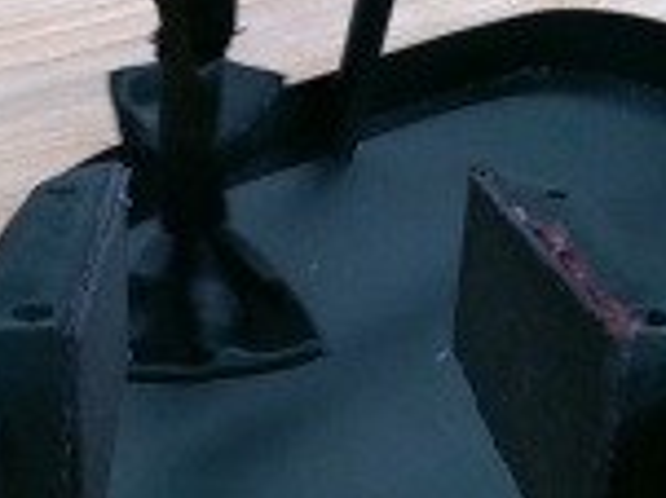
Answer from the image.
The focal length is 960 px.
Operator: What's the z-distance of the spot located at x=191, y=103 from the camera, in cm?
Robot: About 19.9 centimeters.
Operator: Work out how far pixel x=284, y=491 is from pixel x=302, y=438. Give it in cm.
Robot: Close to 1.7 centimeters.
Operator: Estimate, in the real 3D scene, the distance from pixel x=487, y=460 to the spot located at x=191, y=103. Give it in cm.
Robot: Roughly 14.0 centimeters.
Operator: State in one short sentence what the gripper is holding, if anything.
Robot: The gripper isn't holding anything; its jaws are open and apart.
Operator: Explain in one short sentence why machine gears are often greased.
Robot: Grease reduces friction and wear between the gear teeth as they turn.
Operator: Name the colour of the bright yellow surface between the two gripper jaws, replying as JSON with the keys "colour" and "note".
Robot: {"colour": "dark blue-grey", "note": "The surface between the jaws is not bright yellow."}
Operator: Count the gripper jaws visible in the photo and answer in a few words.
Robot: Two gripper jaws.
